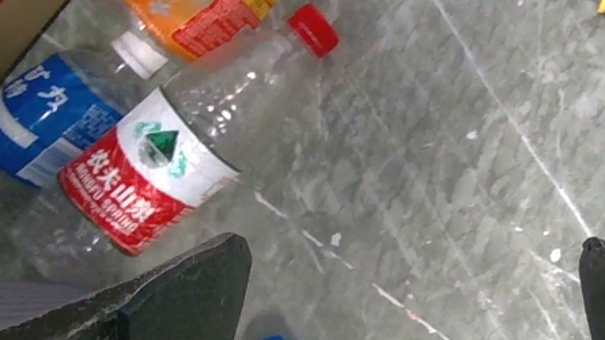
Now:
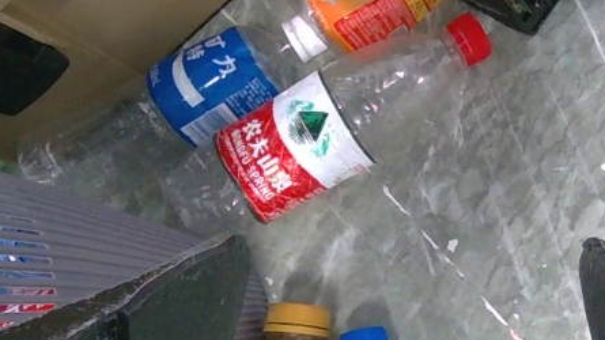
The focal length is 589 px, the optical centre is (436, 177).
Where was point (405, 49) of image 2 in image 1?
[251, 50]
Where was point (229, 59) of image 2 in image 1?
[56, 89]
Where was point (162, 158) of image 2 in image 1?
[4, 207]
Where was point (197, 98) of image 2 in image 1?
[29, 137]
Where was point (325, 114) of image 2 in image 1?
[175, 133]
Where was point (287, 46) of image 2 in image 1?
[122, 66]
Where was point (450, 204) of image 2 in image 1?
[326, 199]
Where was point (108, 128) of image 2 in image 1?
out of view
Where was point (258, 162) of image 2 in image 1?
[112, 194]
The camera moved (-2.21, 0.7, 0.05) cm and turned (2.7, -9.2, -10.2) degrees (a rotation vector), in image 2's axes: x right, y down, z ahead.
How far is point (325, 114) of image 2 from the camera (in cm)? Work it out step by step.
Same point in image 1: (175, 133)
Lens distortion: small
Corrected for the turn = (175, 133) rotated by (-2.7, 9.2, 10.2) degrees = (290, 128)
Disparity in x = 290 − 325 = -35 px
Pixels from centre = 290 − 436 = -146 px
Depth = (focal length × move right − pixels from centre × move ahead) / disparity = (589 × (-2.21) − (-146) × 0.05) / (-35) = (-1301.69 − (-7.3)) / (-35) = -1294.39 / (-35) = 37.0 cm
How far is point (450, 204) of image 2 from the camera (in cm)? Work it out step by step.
Same point in image 1: (326, 199)
Lens distortion: small
Corrected for the turn = (326, 199) rotated by (-2.7, 9.2, 10.2) degrees = (417, 215)
Disparity in x = 417 − 450 = -33 px
Pixels from centre = 417 − 436 = -19 px
Depth = (focal length × move right − pixels from centre × move ahead) / disparity = (589 × (-2.21) − (-19) × 0.05) / (-33) = (-1301.69 − (-0.95)) / (-33) = -1300.74 / (-33) = 39.4 cm
